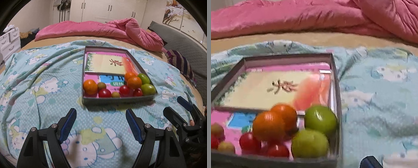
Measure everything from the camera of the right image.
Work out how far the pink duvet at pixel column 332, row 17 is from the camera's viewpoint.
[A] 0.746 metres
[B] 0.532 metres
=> A
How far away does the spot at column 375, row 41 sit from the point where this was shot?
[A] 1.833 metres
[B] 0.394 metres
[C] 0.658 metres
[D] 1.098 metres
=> C
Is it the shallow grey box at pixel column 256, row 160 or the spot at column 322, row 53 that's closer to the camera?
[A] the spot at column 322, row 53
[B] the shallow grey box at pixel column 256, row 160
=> B
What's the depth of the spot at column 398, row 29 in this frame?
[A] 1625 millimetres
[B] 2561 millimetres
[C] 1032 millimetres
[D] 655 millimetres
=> D
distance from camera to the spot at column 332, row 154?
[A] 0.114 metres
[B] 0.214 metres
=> B
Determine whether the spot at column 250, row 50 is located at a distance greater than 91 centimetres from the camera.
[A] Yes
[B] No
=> B
